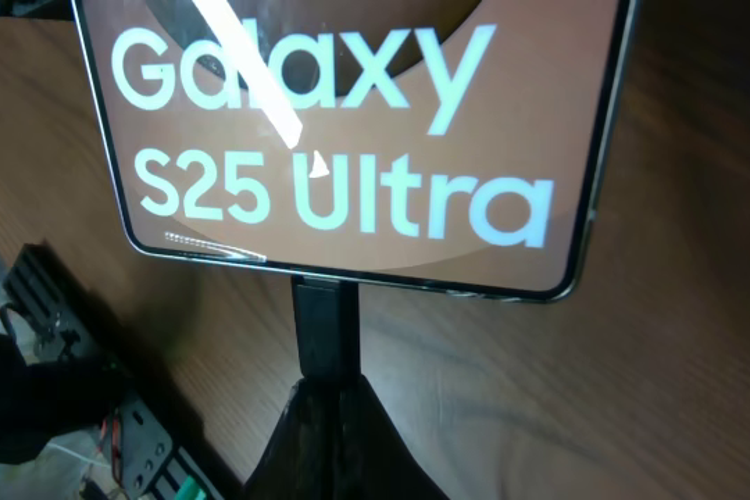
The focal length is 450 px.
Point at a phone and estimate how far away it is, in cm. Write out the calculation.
Pixel: (353, 143)
Endpoints: (106, 150), (604, 150)
Span in the image = 604 - 106 = 498 px
True span ≈ 7.0 cm
Distance from the camera = focal length × true span / span in the image = 450 × 7.0 / 498 = 6.3 cm
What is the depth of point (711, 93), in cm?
26.2
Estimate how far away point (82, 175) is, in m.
0.497
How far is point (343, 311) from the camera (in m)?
0.078
